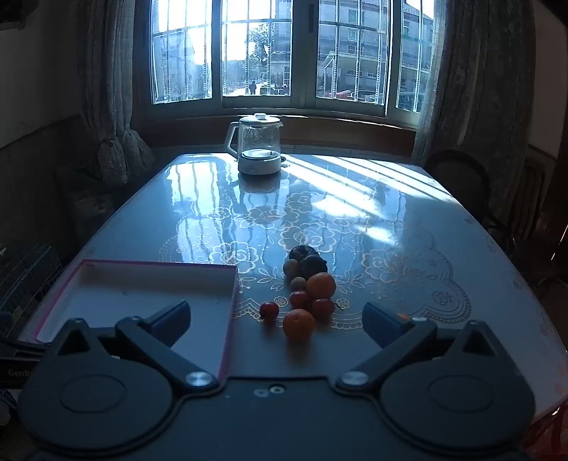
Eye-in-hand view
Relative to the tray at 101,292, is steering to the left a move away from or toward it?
toward
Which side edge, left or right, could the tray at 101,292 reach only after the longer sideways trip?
right
